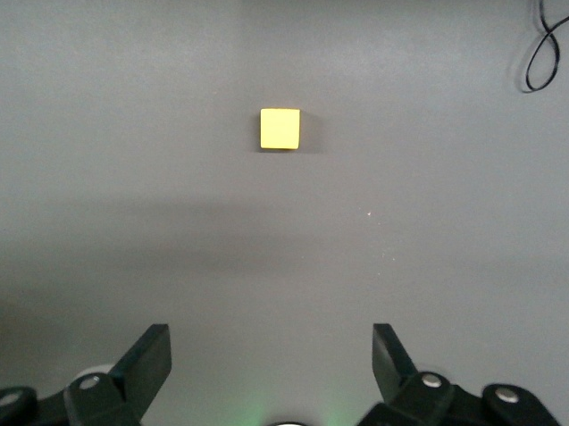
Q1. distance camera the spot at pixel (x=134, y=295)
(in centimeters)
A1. 57.4 centimeters

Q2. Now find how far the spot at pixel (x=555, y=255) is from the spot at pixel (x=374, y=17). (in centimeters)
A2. 44.4 centimeters

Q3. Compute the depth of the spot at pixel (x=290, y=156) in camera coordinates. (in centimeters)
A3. 50.2 centimeters

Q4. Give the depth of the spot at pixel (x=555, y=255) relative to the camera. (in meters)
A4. 0.522 meters

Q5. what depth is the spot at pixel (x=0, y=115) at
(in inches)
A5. 20.0 inches

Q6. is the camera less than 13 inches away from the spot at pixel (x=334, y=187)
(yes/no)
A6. no

